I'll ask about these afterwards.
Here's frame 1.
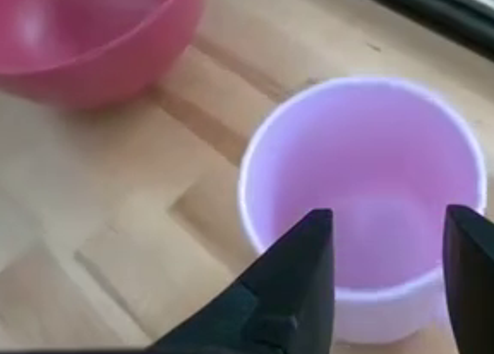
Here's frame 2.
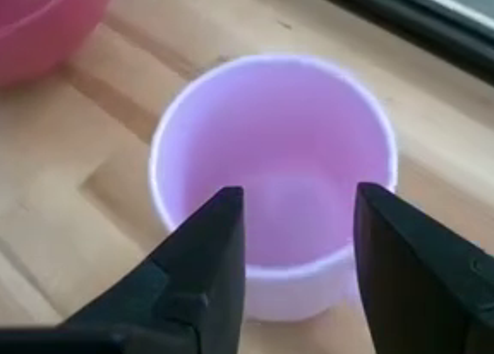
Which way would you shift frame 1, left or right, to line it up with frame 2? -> Left.
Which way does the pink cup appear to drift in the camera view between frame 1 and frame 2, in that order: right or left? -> Left.
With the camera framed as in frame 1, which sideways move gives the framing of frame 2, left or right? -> Right.
